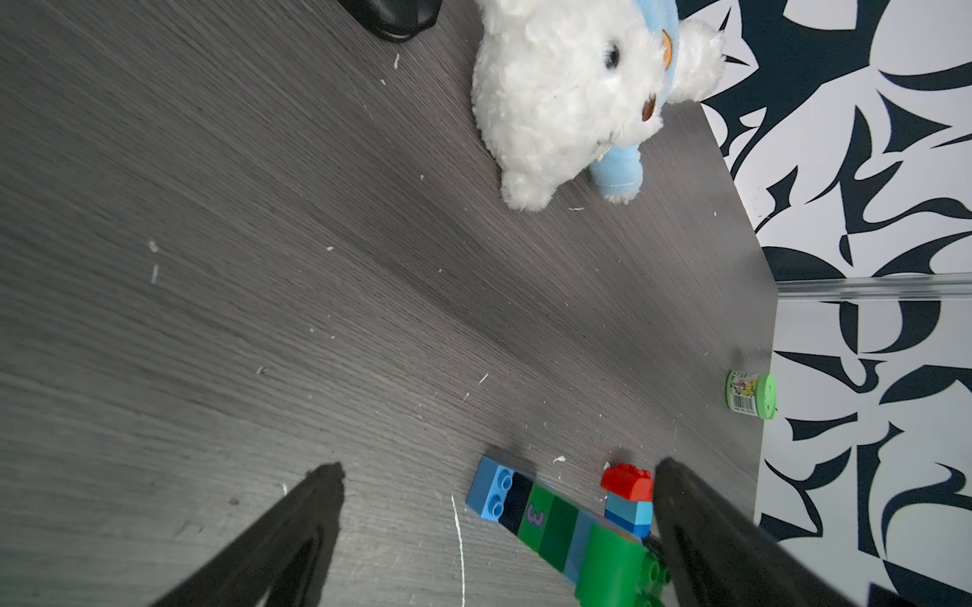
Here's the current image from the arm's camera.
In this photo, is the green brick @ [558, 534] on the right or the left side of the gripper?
right

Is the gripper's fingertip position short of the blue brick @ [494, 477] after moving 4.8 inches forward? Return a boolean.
false

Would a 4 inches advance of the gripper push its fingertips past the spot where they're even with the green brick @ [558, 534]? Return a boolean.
true

